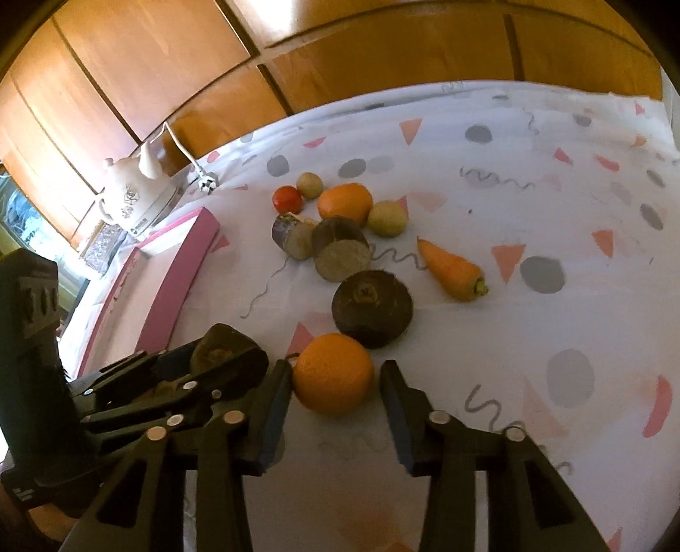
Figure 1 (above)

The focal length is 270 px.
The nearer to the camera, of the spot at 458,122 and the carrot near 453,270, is the carrot near 453,270.
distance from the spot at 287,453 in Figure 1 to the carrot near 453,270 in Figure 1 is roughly 12.8 cm
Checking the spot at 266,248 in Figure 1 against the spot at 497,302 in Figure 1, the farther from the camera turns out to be the spot at 266,248 in Figure 1.
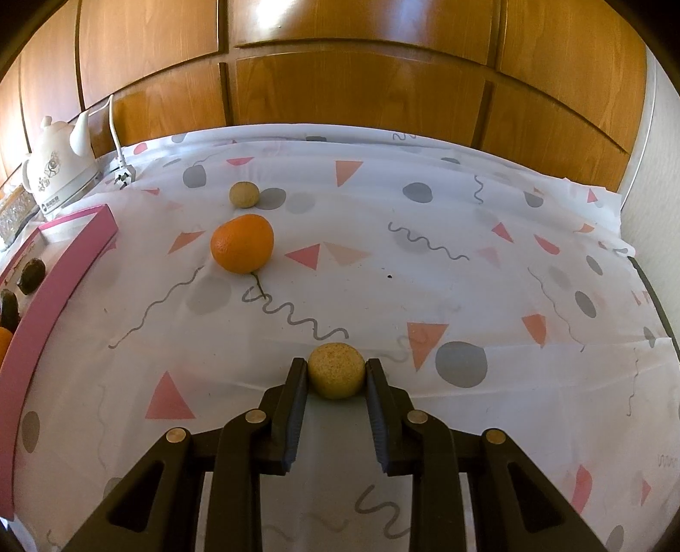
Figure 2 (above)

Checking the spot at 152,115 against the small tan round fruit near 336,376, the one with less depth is the small tan round fruit near 336,376.
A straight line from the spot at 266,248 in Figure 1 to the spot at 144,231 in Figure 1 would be 39.0 cm long.
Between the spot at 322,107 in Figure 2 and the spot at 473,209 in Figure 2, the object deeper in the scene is the spot at 322,107 in Figure 2.
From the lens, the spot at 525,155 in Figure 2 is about 32.3 cm away.
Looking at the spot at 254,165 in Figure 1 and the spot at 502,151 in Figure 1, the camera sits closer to the spot at 502,151 in Figure 1.
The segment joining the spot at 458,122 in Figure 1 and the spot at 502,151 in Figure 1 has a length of 5.4 cm.
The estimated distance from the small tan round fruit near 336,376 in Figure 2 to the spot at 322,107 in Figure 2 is 36.5 cm.
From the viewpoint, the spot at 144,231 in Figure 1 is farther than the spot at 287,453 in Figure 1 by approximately 31.2 cm.
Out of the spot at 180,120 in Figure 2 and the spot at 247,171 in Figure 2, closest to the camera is the spot at 247,171 in Figure 2.
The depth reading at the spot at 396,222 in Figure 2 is 20.9 cm.
